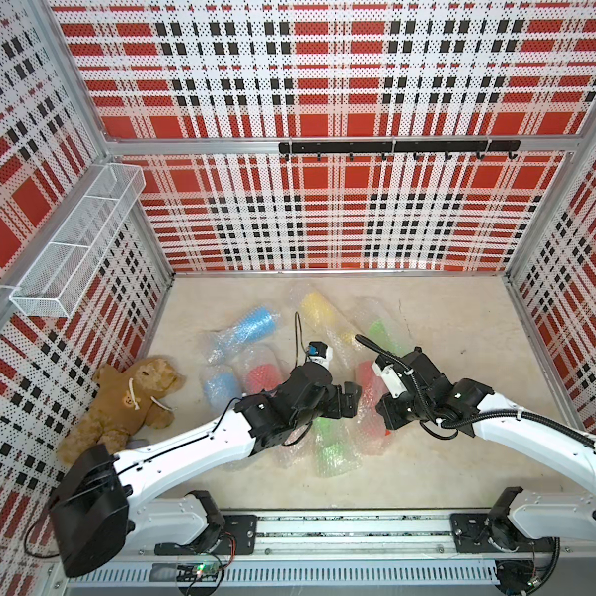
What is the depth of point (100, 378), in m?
0.856
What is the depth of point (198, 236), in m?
1.162
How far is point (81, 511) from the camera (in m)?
0.437
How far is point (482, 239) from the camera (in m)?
1.194
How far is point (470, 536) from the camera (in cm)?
74.0
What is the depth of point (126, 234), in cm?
103.9
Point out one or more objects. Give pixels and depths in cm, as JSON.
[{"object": "blue glass in bubble wrap", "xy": [259, 321], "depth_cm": 101.0}]
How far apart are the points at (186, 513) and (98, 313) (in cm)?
56.2
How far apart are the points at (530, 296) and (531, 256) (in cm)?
13.1
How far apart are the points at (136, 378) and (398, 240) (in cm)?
86.1
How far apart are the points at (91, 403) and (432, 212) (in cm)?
105.4
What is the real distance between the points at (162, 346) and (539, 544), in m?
1.037
